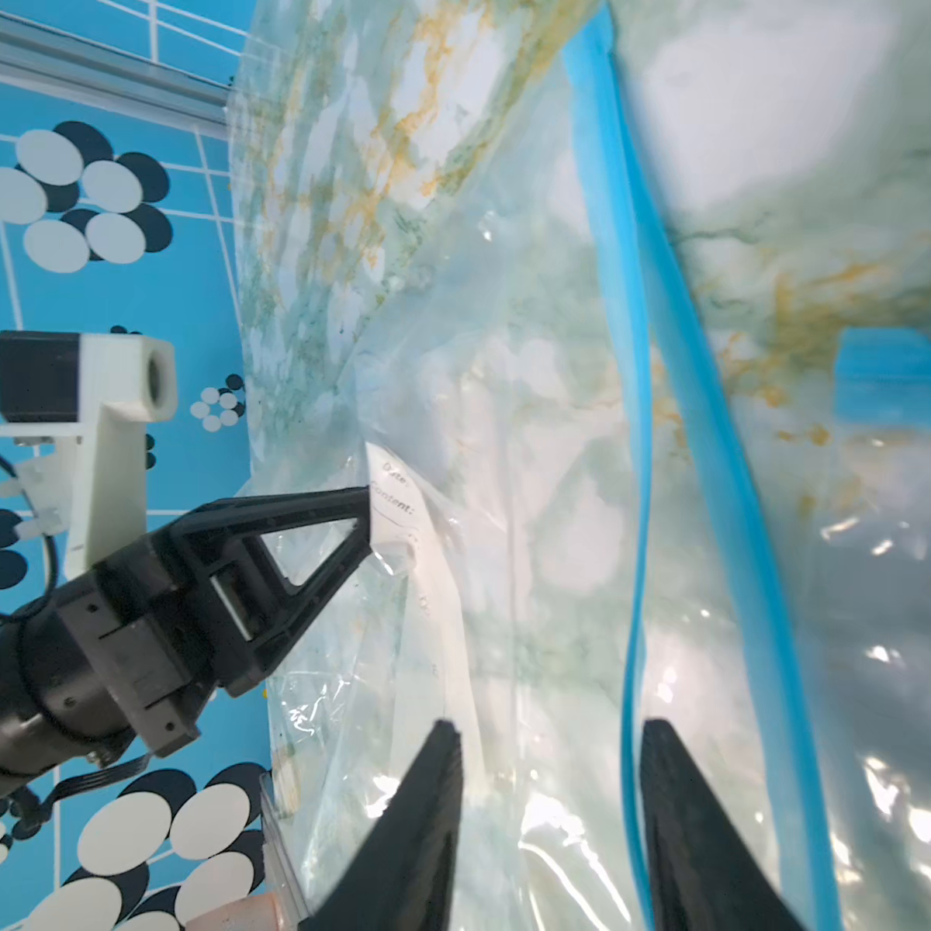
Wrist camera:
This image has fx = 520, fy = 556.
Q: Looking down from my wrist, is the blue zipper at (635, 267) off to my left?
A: no
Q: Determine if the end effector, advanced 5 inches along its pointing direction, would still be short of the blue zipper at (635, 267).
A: no
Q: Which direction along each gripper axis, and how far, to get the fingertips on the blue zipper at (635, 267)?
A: right 0.9 inches, up 2.7 inches, forward 2.7 inches
